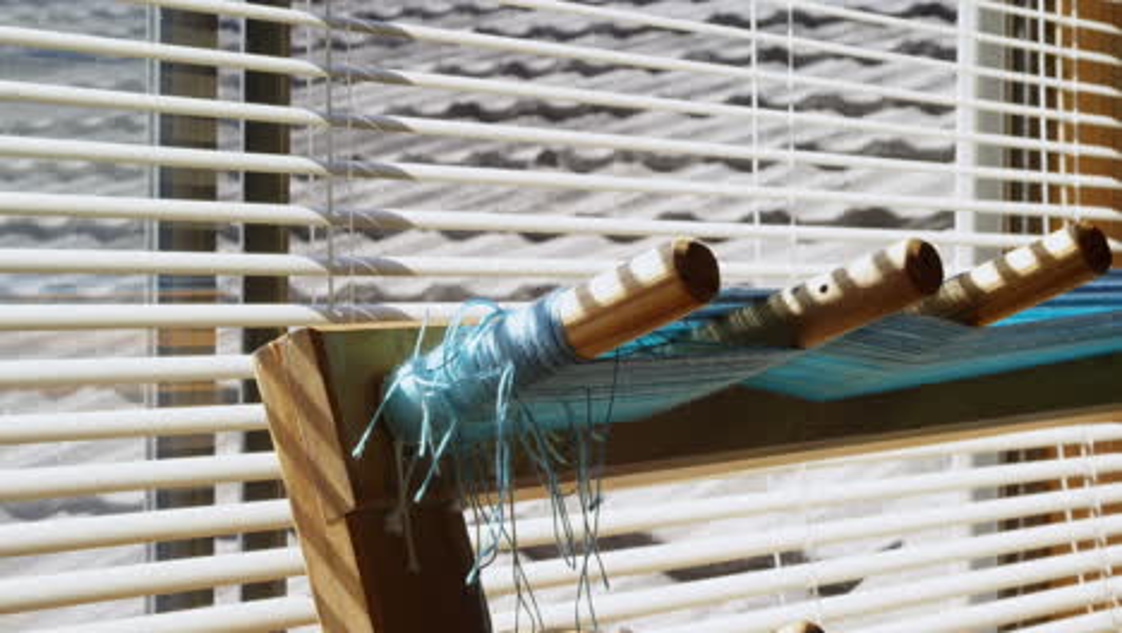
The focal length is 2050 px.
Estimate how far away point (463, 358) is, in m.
0.80
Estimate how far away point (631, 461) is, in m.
0.89
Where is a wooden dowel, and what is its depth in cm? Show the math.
Location: (835, 300)
Endpoints: (701, 336), (940, 262)
Apparent size = √((940 − 701)² + (336 − 262)²) = 250 px
Real size ≈ 10.0 cm
Depth = focal length × real size ÷ apparent size = 2050 × 10.0 ÷ 250 = 82.0 cm
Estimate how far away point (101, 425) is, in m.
1.06
